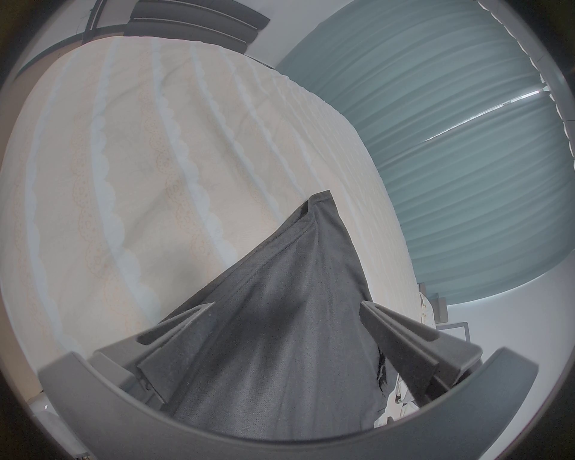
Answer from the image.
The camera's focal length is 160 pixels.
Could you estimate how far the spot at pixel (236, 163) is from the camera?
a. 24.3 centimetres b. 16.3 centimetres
b. 16.3 centimetres
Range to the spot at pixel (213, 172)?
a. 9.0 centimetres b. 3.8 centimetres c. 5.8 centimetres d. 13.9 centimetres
d. 13.9 centimetres
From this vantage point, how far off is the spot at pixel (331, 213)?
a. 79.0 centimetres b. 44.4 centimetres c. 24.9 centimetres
c. 24.9 centimetres
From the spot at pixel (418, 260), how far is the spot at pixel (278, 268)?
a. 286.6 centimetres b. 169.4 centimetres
b. 169.4 centimetres
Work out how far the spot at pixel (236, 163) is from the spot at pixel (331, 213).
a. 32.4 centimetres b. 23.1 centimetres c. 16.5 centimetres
c. 16.5 centimetres
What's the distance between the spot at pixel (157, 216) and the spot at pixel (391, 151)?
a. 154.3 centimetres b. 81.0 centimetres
a. 154.3 centimetres
